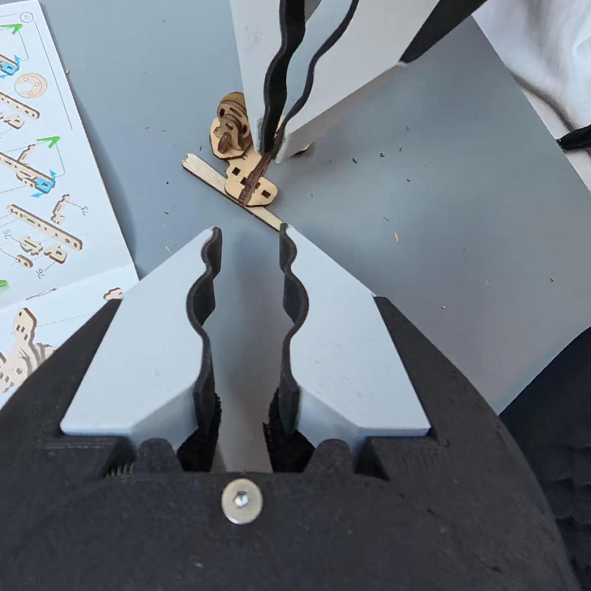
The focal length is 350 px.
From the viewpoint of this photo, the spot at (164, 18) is 0.172 meters away.
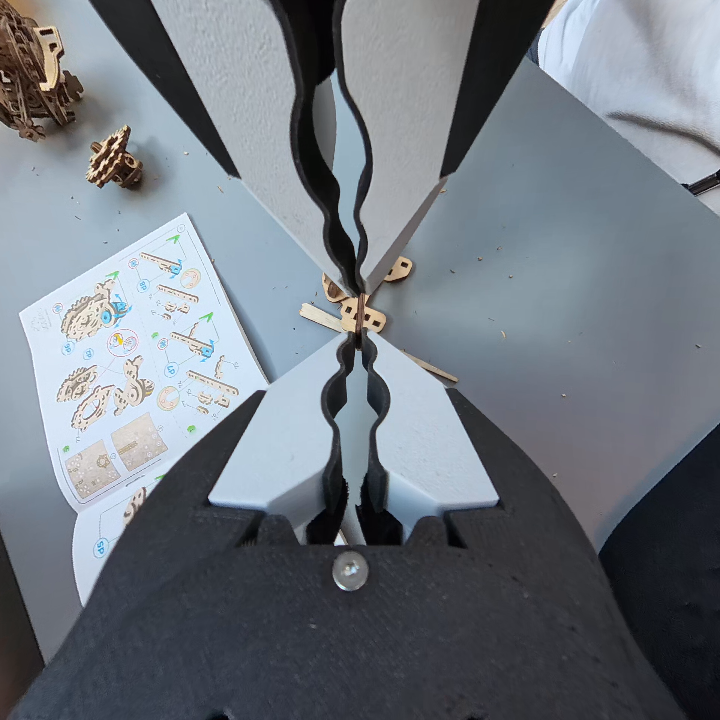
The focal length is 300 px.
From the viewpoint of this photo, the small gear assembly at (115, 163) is 0.201 meters away.
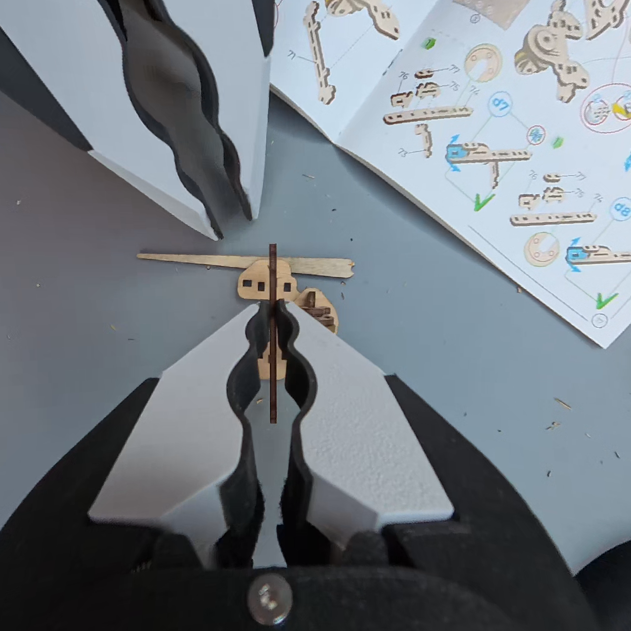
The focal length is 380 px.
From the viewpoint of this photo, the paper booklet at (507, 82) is 0.175 meters away.
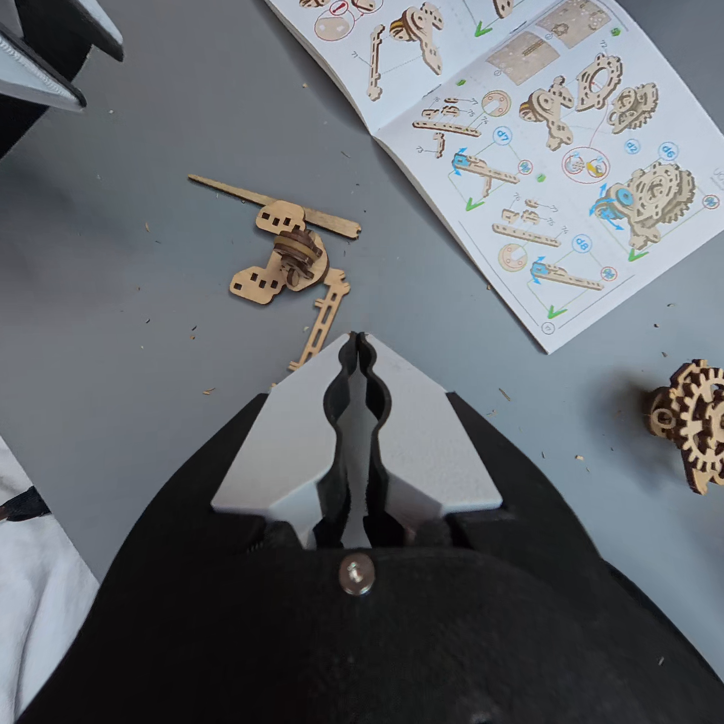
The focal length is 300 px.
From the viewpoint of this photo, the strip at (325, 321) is 0.164 meters away.
